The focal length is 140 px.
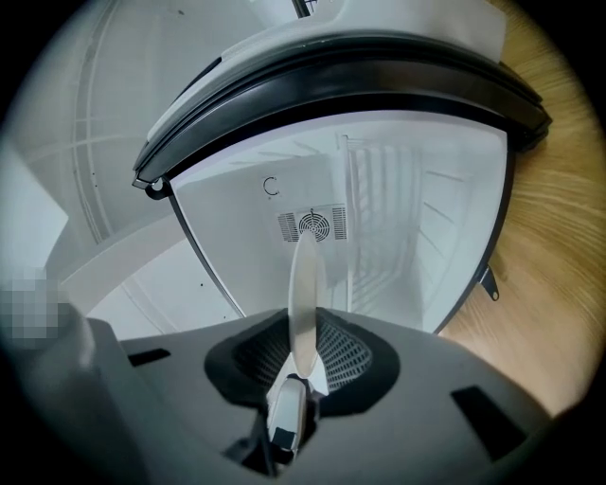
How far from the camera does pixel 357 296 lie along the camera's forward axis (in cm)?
35.4

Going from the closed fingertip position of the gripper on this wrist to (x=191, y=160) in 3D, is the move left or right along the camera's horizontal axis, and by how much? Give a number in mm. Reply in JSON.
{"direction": "left", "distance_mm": 119}

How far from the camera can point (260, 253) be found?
1.198ft

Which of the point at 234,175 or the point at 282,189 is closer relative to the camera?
the point at 234,175

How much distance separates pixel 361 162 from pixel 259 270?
0.343 meters

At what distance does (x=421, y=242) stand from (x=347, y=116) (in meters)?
0.289

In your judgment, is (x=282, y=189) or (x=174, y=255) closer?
(x=282, y=189)

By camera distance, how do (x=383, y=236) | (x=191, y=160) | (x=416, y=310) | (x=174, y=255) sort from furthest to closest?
1. (x=174, y=255)
2. (x=383, y=236)
3. (x=416, y=310)
4. (x=191, y=160)

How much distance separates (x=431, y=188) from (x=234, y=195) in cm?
38.4

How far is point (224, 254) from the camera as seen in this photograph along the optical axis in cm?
25.3

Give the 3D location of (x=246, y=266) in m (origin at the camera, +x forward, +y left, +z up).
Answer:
(0.310, 0.129, -0.057)

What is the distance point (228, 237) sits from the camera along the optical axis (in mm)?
263

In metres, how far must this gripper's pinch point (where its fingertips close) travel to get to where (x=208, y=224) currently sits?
0.209

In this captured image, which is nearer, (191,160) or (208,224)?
(191,160)

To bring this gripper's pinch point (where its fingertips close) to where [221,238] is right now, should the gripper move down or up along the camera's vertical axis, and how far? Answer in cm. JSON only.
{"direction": "up", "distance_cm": 5.9}

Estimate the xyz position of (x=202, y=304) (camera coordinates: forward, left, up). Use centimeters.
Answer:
(226.2, 192.8, -119.8)

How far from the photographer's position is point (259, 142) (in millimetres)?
110

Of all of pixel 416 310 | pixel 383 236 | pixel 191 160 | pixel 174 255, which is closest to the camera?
pixel 191 160

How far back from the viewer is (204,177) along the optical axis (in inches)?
6.82

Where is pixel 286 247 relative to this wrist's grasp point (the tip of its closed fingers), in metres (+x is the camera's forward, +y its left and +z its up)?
(0.318, 0.044, 0.035)

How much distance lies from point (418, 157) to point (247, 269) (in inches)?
17.03

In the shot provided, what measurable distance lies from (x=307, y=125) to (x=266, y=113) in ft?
0.111

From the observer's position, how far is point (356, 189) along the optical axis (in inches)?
11.57

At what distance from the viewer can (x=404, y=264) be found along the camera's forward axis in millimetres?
343

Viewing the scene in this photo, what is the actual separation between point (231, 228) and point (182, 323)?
2.829m

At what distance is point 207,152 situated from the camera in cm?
11.8

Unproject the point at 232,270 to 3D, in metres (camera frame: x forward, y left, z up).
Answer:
(0.269, 0.143, -0.058)
